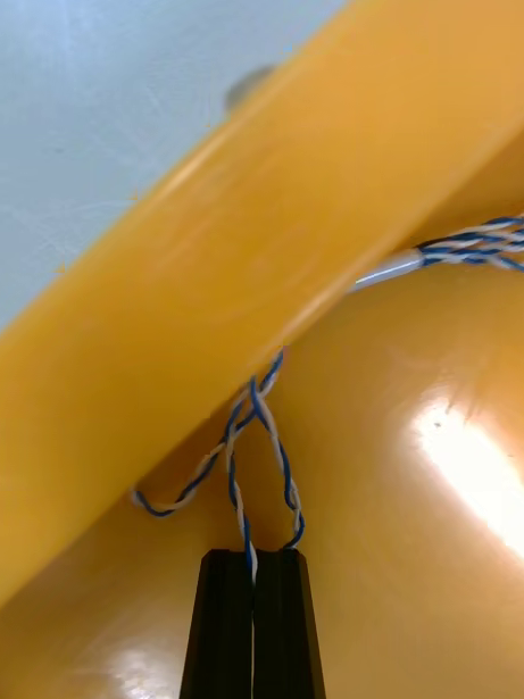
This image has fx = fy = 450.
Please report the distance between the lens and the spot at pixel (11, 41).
9.1 centimetres
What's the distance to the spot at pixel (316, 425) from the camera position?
10.4 centimetres
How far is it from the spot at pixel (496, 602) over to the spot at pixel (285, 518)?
5.7 centimetres
